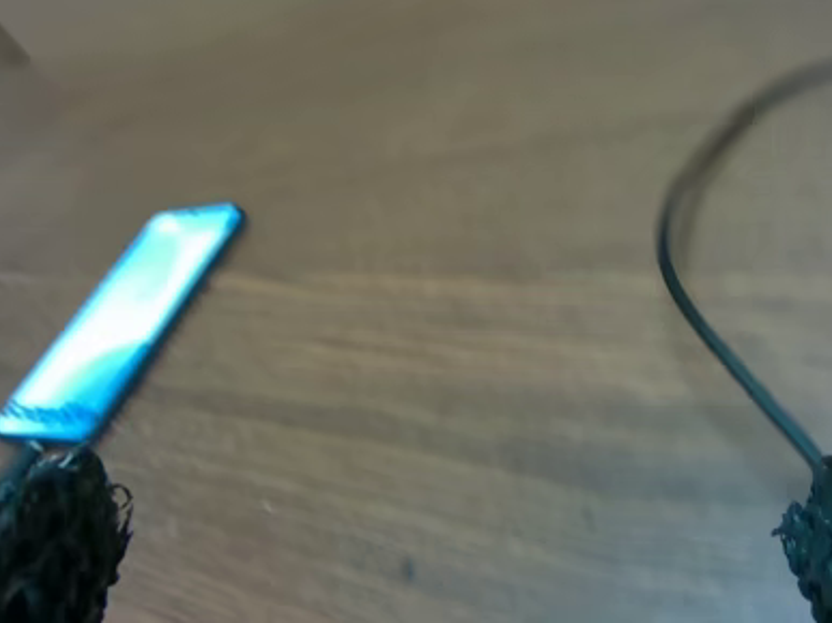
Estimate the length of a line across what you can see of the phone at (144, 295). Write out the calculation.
Real size ≈ 15.8 cm
Endpoints: (36, 439), (214, 204)
Size in the image = √((214 - 36)² + (439 - 204)²) = 295 px
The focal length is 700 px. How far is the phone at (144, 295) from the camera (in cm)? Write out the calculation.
Depth = focal length · real size / size in the image = 700 · 15.8 / 295 = 37.5 cm
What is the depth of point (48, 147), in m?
0.655
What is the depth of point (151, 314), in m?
0.369
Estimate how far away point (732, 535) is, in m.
0.196
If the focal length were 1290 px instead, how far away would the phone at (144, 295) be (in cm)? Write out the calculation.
Depth = focal length · real size / size in the image = 1290 · 15.8 / 295 = 69.1 cm
